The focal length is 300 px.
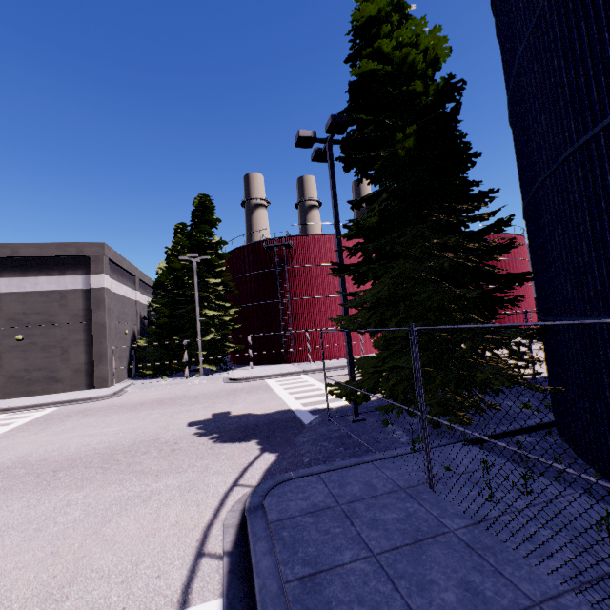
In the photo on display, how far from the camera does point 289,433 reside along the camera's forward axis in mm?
9992

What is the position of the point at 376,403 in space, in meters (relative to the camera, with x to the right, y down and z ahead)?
(2.90, 3.98, 12.30)

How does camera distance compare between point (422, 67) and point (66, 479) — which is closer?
point (66, 479)

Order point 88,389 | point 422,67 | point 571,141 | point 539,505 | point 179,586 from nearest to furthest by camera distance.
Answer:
point 179,586, point 539,505, point 571,141, point 422,67, point 88,389

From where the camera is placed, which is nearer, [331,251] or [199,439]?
[199,439]

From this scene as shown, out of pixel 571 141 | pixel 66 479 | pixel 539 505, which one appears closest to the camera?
pixel 539 505

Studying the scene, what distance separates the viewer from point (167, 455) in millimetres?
9023

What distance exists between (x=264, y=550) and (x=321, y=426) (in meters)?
5.85

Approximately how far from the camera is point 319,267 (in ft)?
97.1

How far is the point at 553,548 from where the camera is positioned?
3.95 metres

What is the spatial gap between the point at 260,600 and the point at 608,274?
696 centimetres

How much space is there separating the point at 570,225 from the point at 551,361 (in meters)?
3.58

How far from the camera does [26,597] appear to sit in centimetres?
425

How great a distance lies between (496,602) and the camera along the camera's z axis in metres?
3.28

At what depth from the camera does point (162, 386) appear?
2234cm

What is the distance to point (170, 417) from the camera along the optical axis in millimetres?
13281

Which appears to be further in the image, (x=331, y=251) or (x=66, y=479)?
(x=331, y=251)

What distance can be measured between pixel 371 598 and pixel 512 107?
36.4 ft

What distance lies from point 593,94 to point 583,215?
1922 mm

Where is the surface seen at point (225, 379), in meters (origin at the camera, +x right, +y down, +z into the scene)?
(-5.89, 5.53, 22.56)

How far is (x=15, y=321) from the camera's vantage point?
850 inches

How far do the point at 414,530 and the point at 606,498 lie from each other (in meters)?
3.45

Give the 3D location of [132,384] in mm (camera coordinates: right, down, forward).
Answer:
(-13264, 6136, 23516)
